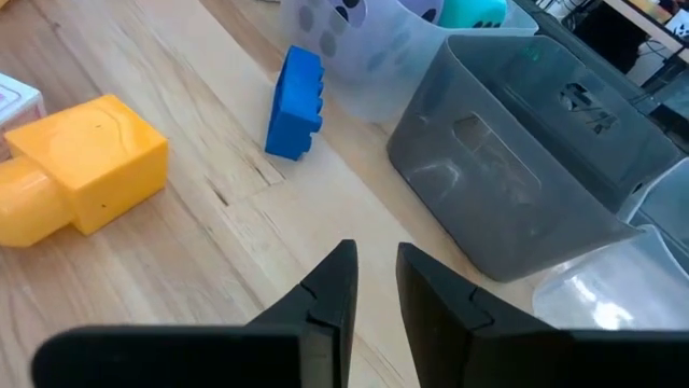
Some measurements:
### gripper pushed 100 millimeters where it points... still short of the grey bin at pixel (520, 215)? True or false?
False

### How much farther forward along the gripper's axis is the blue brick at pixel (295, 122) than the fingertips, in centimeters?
About 9 centimeters.

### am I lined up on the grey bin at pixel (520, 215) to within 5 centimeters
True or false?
False

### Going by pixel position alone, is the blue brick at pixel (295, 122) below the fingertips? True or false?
False.

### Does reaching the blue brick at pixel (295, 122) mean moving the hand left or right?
That's left.

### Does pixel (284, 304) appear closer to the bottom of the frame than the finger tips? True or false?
True.

